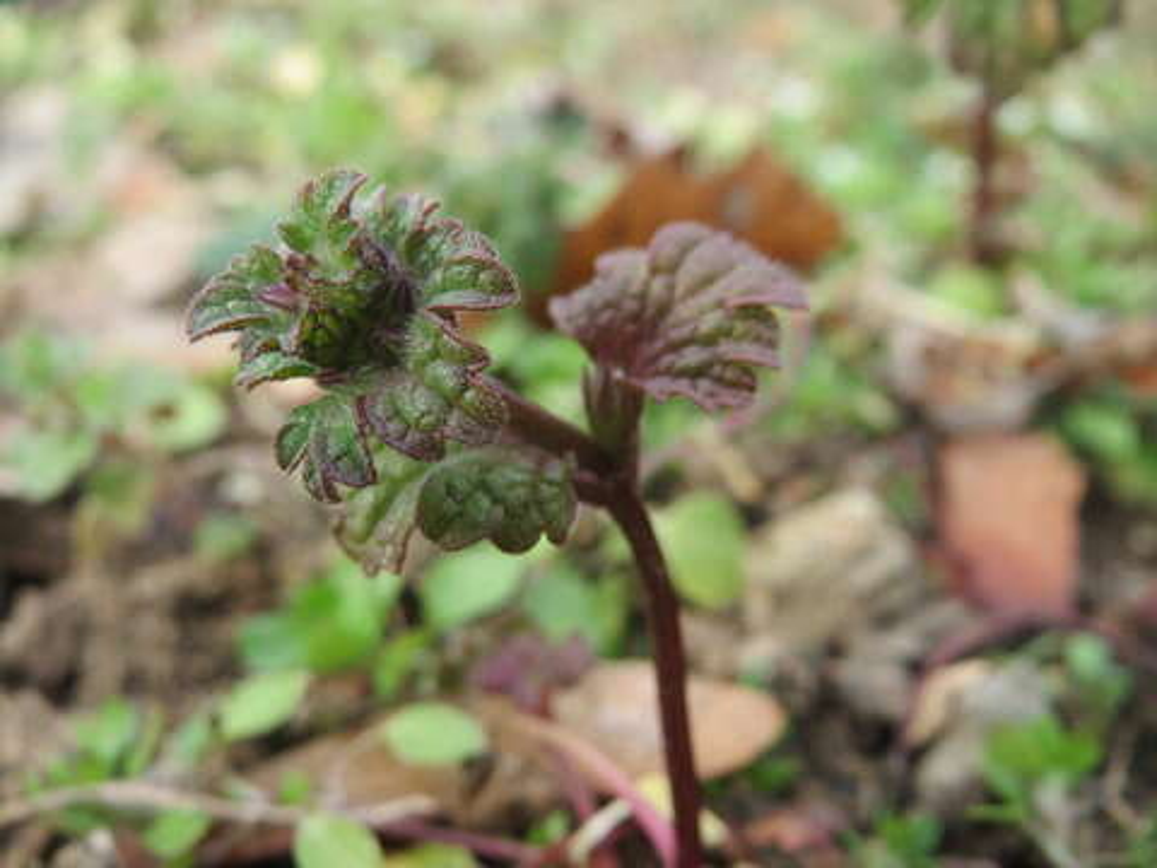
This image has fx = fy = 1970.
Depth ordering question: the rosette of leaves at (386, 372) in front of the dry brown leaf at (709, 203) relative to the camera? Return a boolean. True
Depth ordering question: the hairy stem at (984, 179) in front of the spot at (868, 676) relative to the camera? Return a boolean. False
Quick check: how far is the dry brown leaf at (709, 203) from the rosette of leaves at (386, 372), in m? 0.087 metres.
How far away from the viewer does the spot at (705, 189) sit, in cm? 20.5 centimetres.
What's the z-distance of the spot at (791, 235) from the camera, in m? 0.210 metres.
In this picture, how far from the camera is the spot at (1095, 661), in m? 0.168 metres.
